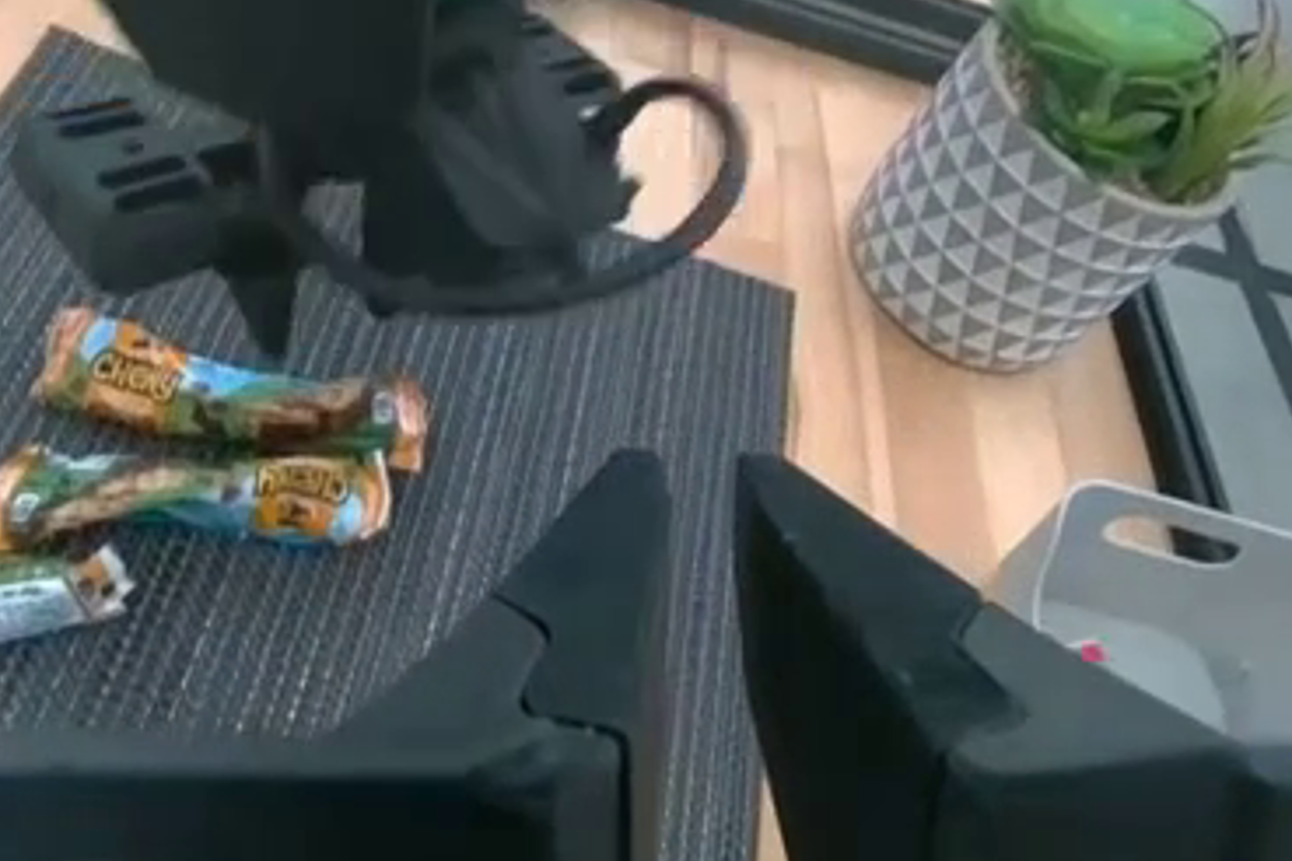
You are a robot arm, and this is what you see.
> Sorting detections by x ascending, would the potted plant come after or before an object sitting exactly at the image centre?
After
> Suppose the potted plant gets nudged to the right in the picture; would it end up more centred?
No
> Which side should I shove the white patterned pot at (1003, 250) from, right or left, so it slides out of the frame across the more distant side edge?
Right
